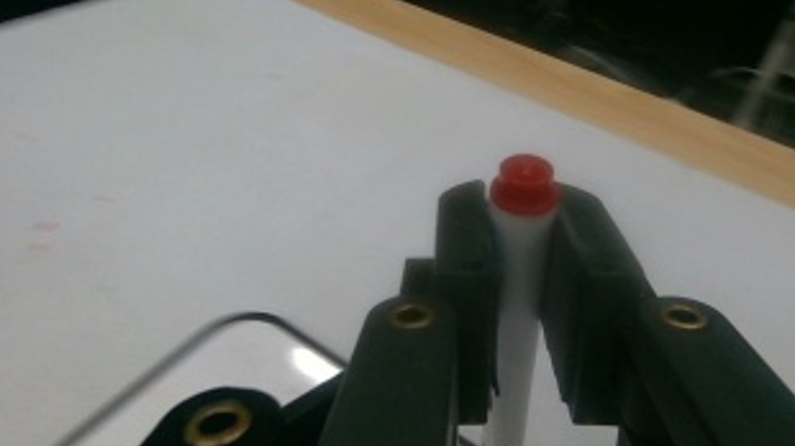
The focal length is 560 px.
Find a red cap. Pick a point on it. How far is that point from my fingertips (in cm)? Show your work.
Where the fingertips would meet: at (512, 247), depth ≈ 11.2 cm
Red cap: at (524, 185), depth ≈ 8.9 cm
Ahead = object depth − fingertip depth = 8.9 − 11.2 = -2.3 cm
Right of the fingertips ≈ 0.0 cm
Down from the fingertips ≈ -1.1 cm
Total distance = √(ahead² + right² + down²) = √((-2.3)² + 0.0² + (-1.1)²) = 2.5 cm
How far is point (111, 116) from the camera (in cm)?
28.8
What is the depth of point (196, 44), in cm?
35.1
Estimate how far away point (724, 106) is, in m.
1.54
